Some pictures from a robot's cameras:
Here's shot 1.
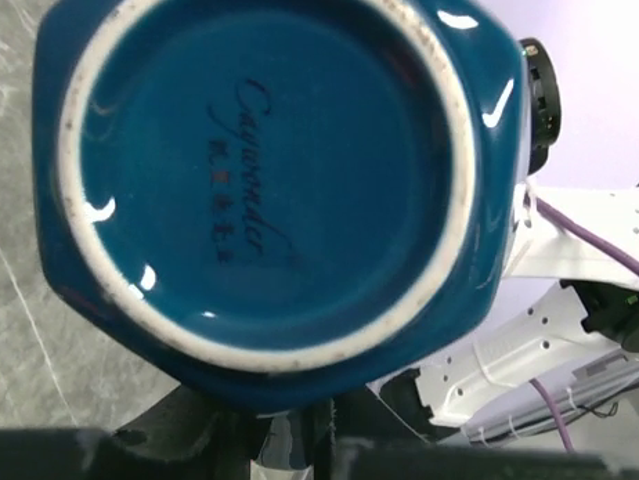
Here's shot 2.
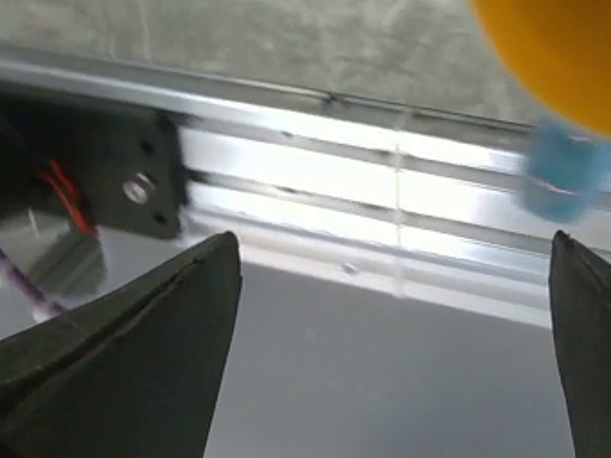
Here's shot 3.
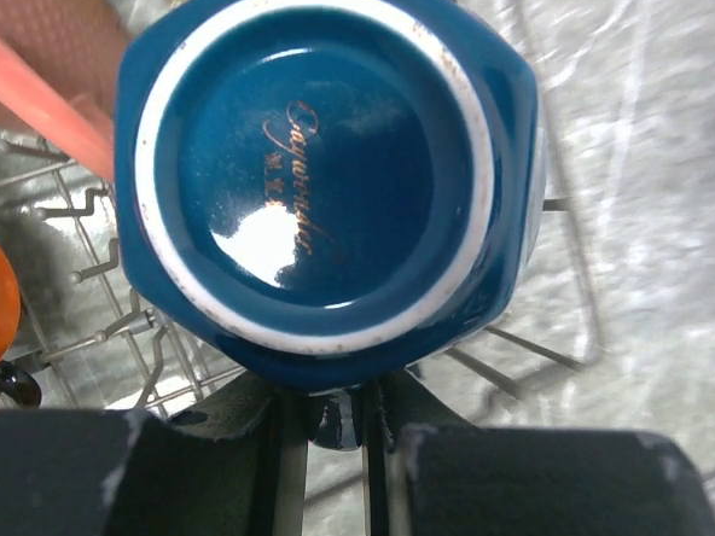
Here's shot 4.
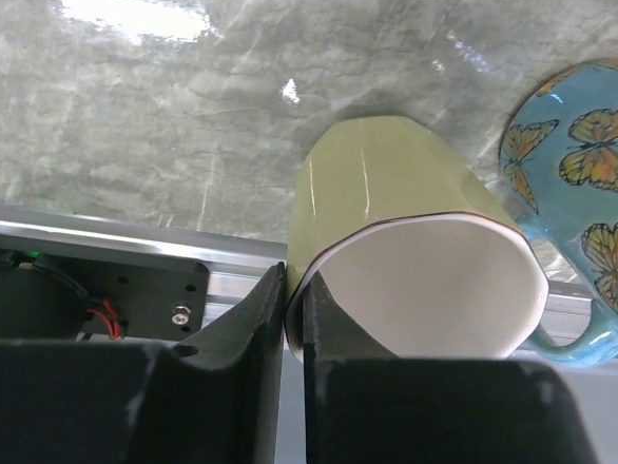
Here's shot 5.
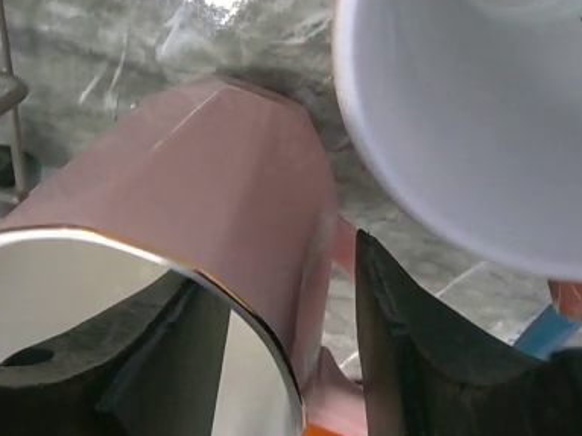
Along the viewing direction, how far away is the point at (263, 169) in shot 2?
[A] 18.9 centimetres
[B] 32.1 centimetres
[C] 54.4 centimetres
B
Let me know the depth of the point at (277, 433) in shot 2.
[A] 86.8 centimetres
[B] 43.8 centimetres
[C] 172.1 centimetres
B
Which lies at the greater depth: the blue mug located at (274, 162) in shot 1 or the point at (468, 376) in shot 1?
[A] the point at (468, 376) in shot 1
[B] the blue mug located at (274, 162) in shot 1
A
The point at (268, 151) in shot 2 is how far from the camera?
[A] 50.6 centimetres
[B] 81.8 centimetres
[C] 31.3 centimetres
C
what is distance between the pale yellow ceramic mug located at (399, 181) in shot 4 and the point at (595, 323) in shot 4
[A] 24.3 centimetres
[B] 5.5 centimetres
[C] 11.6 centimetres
C
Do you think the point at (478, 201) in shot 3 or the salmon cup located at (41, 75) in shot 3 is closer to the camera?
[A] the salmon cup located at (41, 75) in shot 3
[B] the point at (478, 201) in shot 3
B
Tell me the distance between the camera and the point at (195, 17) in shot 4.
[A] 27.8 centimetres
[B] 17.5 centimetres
B
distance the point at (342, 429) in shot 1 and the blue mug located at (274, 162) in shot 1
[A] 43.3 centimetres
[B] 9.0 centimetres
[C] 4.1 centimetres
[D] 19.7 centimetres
C
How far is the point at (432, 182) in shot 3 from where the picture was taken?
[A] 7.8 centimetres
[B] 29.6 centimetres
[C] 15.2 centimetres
A
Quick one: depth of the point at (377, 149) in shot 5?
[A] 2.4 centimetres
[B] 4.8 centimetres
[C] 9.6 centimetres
C
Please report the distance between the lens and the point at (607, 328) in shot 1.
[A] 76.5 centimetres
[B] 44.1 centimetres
B
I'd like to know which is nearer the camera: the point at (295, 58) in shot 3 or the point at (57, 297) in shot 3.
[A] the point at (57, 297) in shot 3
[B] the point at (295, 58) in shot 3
B
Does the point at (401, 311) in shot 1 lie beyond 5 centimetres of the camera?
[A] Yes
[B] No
A
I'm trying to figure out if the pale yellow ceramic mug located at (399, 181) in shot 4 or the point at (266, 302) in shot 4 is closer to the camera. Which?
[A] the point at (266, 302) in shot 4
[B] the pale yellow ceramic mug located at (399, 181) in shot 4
A
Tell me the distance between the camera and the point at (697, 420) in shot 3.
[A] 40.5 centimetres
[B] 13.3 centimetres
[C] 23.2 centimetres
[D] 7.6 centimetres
A
